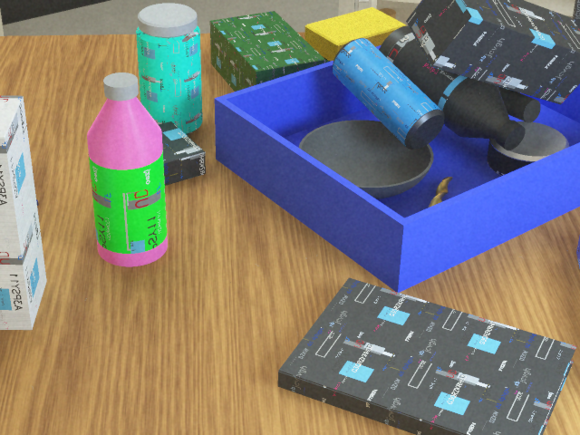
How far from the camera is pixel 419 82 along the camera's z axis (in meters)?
1.205

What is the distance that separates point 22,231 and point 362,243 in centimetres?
31.5

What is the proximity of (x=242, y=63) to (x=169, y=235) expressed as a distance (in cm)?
29.8

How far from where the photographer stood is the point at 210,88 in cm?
135.9

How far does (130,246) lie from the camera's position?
40.63 inches

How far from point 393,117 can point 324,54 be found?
0.299 m

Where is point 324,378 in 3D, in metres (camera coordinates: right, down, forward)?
(0.028, 0.130, 0.893)

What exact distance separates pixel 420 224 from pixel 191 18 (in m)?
0.373

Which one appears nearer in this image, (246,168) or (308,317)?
(308,317)

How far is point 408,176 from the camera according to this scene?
1171 millimetres

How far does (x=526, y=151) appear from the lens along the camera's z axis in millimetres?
1165

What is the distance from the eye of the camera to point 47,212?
3.675ft

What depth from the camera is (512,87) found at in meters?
1.189

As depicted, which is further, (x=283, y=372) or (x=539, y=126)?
(x=539, y=126)

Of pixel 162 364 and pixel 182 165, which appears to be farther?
pixel 182 165

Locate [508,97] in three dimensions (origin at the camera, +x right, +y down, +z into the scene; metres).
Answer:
(0.243, -0.133, 1.224)

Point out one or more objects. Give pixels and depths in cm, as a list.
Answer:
- bowl (369,156): 120.8 cm
- jar (170,64): 119.7 cm

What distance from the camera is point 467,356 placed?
0.918m
